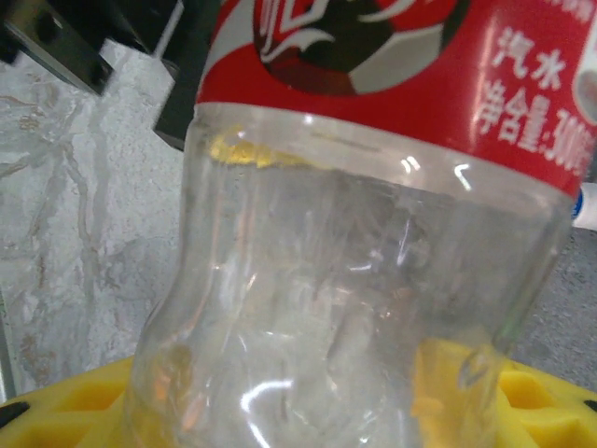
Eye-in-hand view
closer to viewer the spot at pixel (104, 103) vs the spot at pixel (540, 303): the spot at pixel (540, 303)
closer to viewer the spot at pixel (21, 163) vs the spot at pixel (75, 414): the spot at pixel (75, 414)
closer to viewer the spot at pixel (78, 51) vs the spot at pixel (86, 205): the spot at pixel (78, 51)
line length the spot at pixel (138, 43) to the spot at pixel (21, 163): 30.0 centimeters
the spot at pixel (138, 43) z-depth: 10.2 centimeters
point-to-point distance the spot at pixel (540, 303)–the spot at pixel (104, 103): 40.4 centimeters
